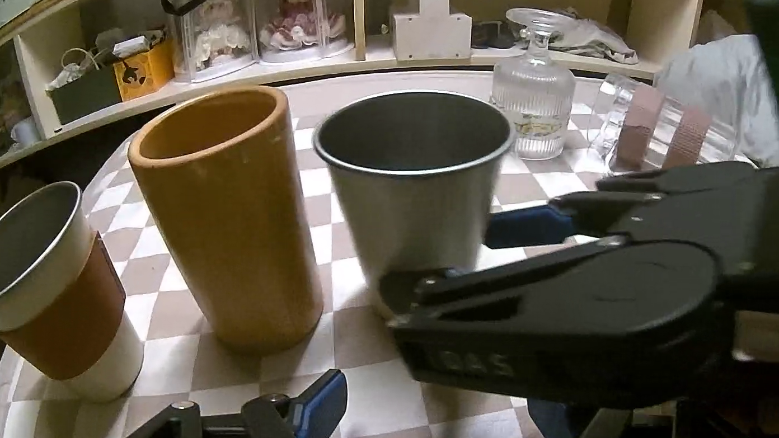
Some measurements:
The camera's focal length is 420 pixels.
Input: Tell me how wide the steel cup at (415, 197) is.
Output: About 6.4 centimetres across.
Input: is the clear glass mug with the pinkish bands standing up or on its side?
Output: on its side
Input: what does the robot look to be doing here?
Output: reaching for or gripping the silver metal cup
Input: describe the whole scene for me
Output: A round table with a checkered cloth holds a tan cylindrical cup, a plain silver metal cup, a white cup with a brown sleeve, a ribbed clear glass bottle and a clear mug lying down. Black gripper parts with blue pads come in from the right and bottom. Behind the table is a curved shelf with clear display cases, a dark and orange box and other odds and ends.
